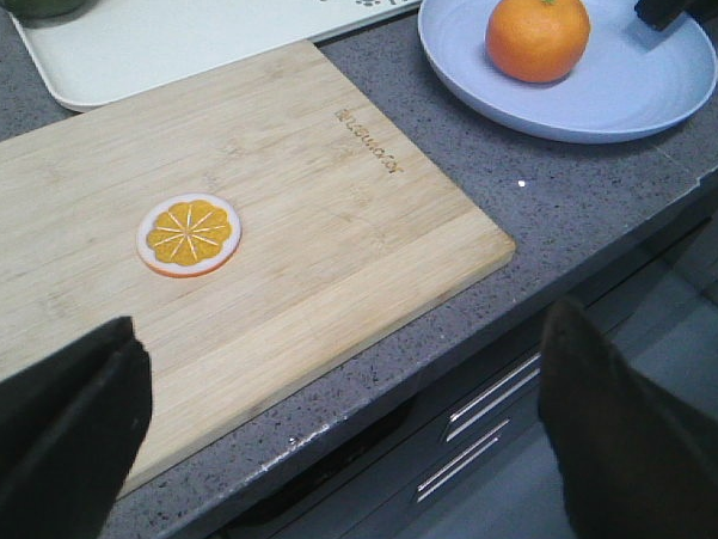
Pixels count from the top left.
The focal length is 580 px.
Depth comparison between point column 386, row 232 and point column 45, row 104: which is farther? Reply in plain English.
=> Checking point column 386, row 232 against point column 45, row 104, the farther from the camera turns out to be point column 45, row 104.
I need to know: is point column 37, row 86 nearer the camera than point column 69, row 296 is?
=> nope
Say whether point column 184, row 367 is located less than 44cm from the camera that shot this.
=> yep
Report the depth value at point column 300, row 461. A rough figure will do. Reply in plain English.
=> From the lens, point column 300, row 461 is about 29cm away.
